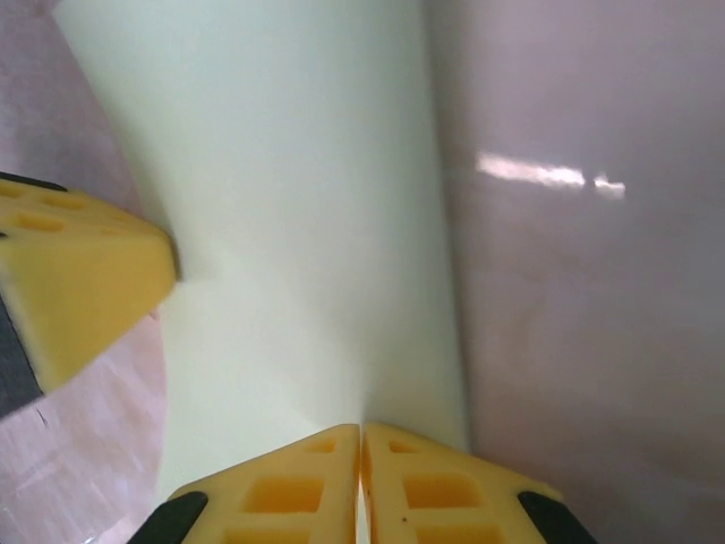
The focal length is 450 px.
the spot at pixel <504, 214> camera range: 6.7 centimetres
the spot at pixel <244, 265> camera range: 10.2 centimetres
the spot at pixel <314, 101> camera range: 8.2 centimetres
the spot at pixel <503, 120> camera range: 6.4 centimetres
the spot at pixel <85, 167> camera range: 13.3 centimetres
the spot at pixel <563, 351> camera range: 6.6 centimetres
